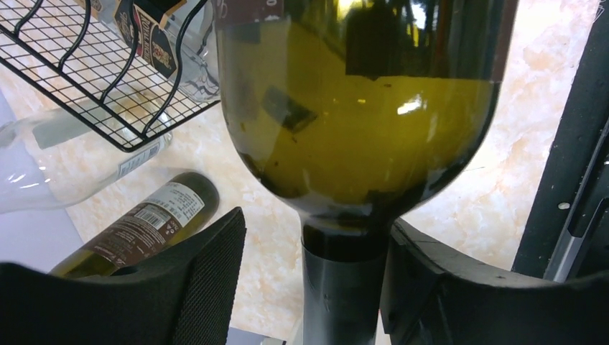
Looking at a transparency of this image from the side where it reads correctly, is the rack near (62,66) to the left or right?
Left
With a depth crop keeping only points closer than some threshold, which of the bottle near (174,212) or the brown label near (231,14) could be kept while the other is removed?
The brown label
If the gripper moved left, as seen from its wrist camera, would that carry it toward the bottle near (174,212)?
Yes
Making a collage where they overlap and the real depth order is kept, which of the brown label near (231,14) or the bottle near (174,212) goes in front?
The brown label
Once the photo is flipped top to bottom, which side of the frame holds the rack near (62,66), right or left?
Left
From the camera's point of view, which way should the gripper move to get away from the bottle near (174,212), right or left?
Right
